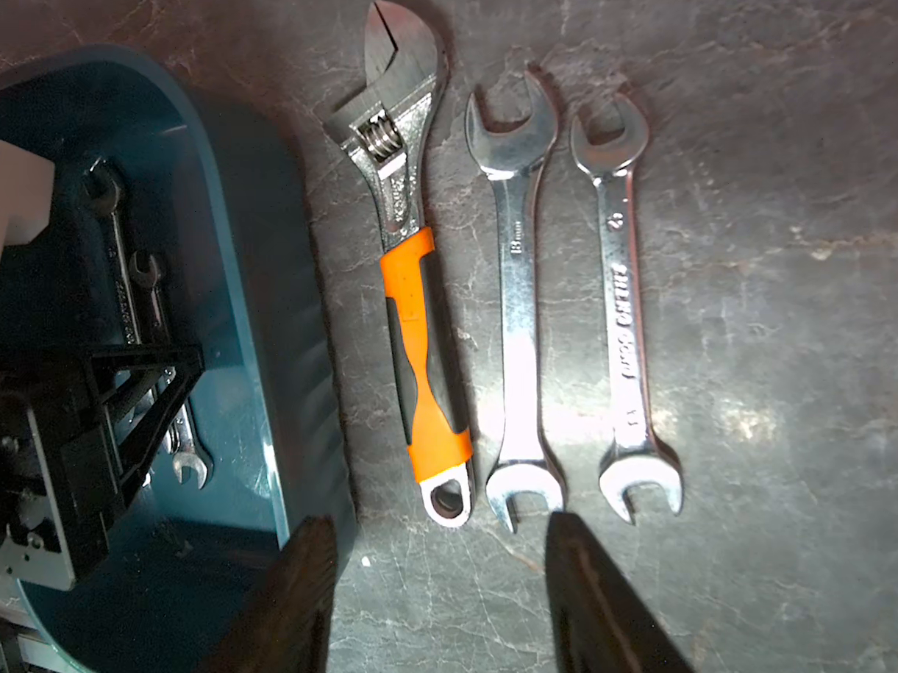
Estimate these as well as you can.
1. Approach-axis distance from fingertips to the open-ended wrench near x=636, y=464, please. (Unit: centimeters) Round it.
8 cm
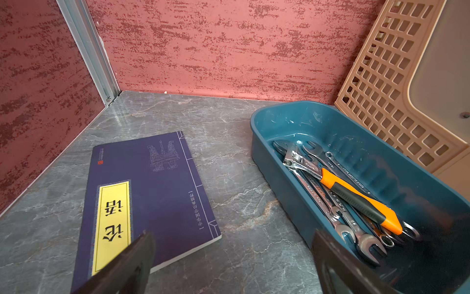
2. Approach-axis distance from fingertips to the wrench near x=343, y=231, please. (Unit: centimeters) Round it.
7 cm
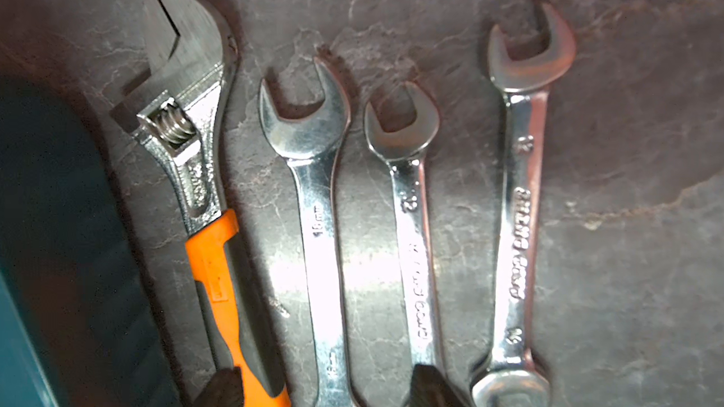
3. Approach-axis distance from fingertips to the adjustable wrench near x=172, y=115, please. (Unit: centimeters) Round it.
8 cm
